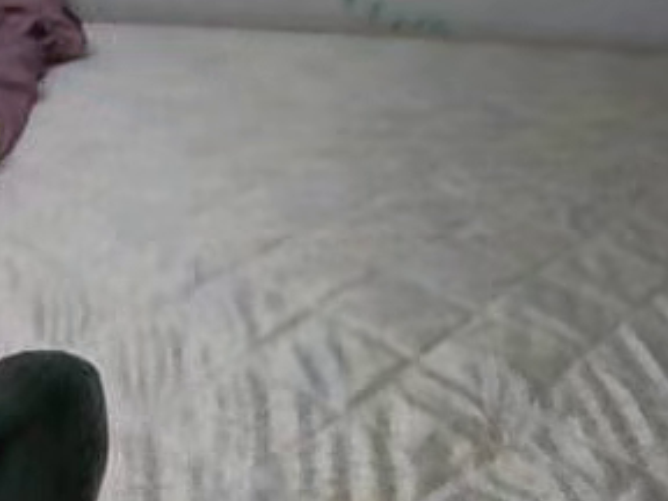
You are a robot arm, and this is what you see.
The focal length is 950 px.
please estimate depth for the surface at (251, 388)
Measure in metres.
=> 0.66 m
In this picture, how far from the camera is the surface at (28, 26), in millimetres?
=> 1111 mm
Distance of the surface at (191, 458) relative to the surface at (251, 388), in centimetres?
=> 8 cm
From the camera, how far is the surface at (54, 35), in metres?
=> 1.13 m
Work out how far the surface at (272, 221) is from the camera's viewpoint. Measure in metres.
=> 0.87 m
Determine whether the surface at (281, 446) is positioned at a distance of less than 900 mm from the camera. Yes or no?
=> yes
